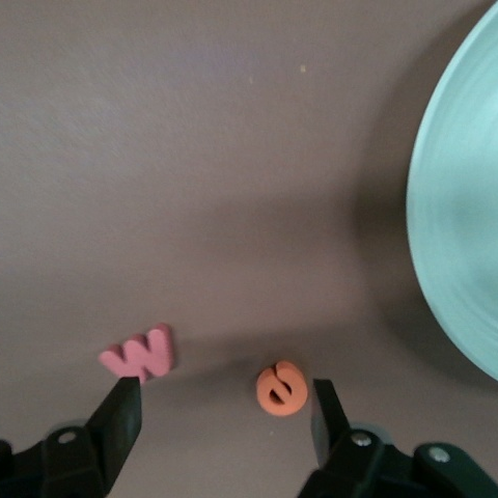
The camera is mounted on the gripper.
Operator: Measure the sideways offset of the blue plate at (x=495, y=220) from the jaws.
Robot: right 12.2 centimeters
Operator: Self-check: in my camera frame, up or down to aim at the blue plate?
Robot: up
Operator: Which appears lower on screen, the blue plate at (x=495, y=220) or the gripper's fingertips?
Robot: the gripper's fingertips
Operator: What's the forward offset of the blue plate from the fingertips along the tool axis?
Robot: roughly 2.7 centimeters
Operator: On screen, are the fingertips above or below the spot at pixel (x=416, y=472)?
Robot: above
